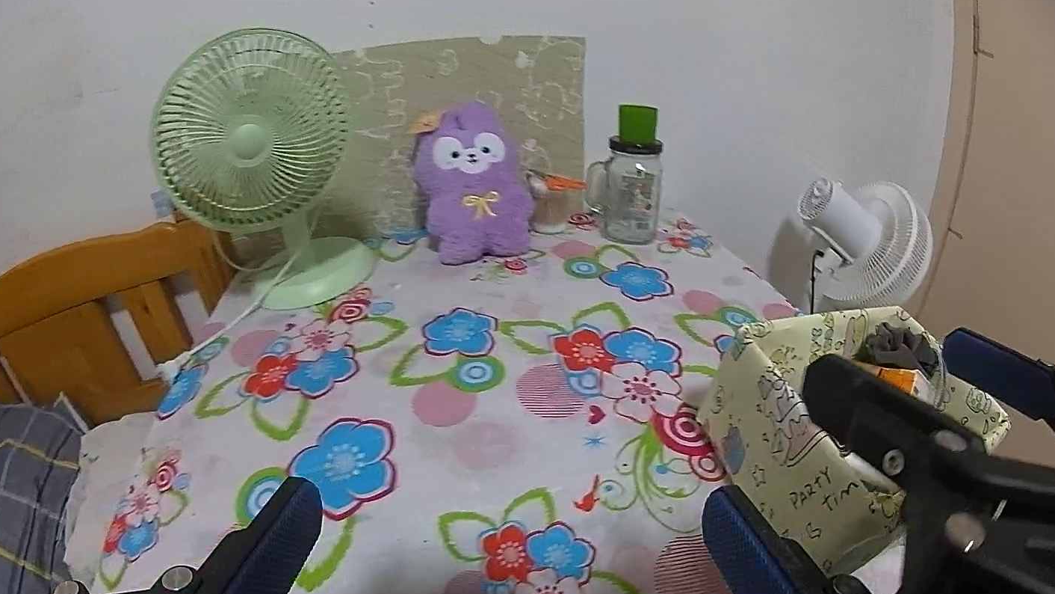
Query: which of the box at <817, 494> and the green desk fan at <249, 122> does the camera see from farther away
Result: The green desk fan
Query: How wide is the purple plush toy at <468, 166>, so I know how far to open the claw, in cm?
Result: ~12.1 cm
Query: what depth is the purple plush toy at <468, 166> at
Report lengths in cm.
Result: ~53.7 cm
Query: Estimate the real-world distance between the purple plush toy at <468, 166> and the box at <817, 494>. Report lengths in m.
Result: ~0.505 m
